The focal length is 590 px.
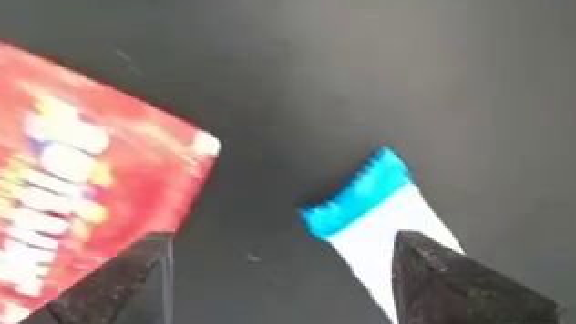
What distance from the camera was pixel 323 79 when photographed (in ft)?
0.60

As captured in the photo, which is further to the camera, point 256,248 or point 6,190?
point 256,248

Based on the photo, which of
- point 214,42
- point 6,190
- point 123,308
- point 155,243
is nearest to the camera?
point 123,308

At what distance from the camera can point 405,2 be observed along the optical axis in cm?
18.1

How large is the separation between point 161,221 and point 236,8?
68 millimetres

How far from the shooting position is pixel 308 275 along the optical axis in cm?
18.6

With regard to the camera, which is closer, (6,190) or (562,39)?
(6,190)

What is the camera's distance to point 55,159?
0.16 m

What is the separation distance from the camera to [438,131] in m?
0.18

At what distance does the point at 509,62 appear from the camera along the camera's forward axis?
0.18m

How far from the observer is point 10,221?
0.16 metres

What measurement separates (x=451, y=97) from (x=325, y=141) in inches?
1.58

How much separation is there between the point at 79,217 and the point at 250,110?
6.0 centimetres

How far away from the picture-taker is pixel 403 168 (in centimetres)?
18.3

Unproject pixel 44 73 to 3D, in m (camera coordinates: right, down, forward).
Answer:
(-0.069, -0.025, 0.162)

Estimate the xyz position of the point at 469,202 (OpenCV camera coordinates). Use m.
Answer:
(0.055, 0.013, 0.187)

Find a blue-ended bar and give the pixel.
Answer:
[389,224]

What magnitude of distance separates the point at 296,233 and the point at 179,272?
3.8 cm
